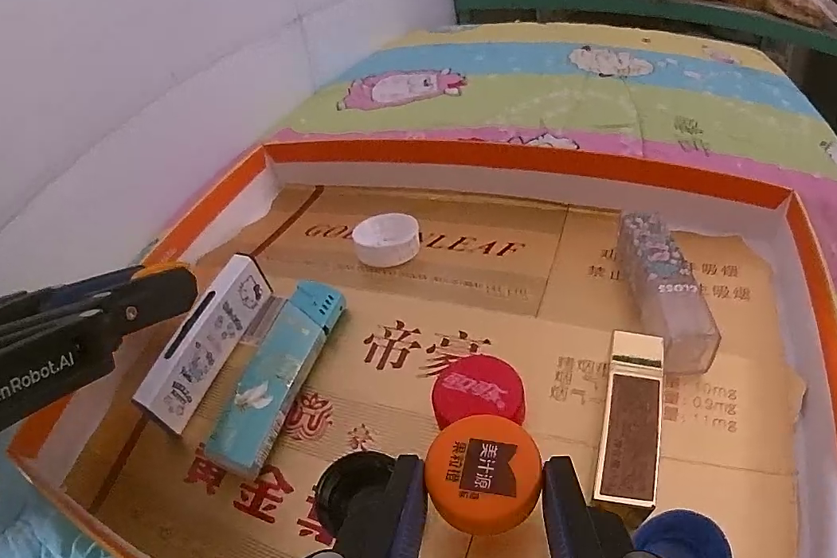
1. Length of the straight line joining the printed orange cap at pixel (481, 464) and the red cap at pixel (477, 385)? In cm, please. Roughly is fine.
Best guess: 4 centimeters.
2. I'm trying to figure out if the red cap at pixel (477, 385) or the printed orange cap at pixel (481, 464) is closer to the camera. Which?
That's the printed orange cap.
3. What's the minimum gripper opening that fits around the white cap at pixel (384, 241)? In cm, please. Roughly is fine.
About 3 centimeters.
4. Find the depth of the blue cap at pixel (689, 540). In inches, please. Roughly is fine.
The depth is 5 inches.
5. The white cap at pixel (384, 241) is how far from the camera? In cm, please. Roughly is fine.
The camera is 21 centimeters from the white cap at pixel (384, 241).
